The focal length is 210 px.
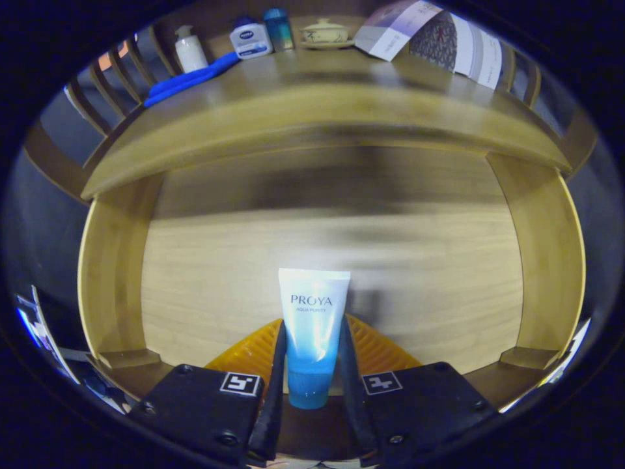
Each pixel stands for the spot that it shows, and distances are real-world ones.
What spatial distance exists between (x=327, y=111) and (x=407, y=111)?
0.165 ft

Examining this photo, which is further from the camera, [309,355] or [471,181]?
[471,181]

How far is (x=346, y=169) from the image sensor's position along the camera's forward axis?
0.232 metres

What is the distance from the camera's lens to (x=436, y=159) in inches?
8.91

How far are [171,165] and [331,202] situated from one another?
0.158m

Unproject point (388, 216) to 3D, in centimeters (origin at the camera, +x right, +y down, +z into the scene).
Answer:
(7.8, -2.1, 20.4)

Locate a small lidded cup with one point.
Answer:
(325,32)

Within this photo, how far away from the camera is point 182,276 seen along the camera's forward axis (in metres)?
0.205

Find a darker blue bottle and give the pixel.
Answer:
(279, 28)

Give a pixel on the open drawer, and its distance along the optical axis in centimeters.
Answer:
(398, 252), 18.9 centimeters

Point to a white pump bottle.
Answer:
[190,51]

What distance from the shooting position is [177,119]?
0.139m

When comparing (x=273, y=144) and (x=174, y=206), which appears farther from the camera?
(x=174, y=206)

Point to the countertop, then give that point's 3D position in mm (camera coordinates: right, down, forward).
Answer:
(317, 98), at (3, -106, 112)

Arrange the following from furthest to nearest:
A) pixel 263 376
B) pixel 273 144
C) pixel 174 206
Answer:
pixel 174 206
pixel 273 144
pixel 263 376

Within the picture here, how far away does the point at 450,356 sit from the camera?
0.457ft

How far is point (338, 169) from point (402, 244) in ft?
0.399

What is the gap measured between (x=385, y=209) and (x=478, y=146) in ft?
0.416

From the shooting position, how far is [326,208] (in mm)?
215

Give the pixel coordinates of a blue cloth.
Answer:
(190,79)

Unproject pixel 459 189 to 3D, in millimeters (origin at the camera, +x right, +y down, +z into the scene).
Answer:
(181, -65, 207)

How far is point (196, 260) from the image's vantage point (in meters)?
0.210

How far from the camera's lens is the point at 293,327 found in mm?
126
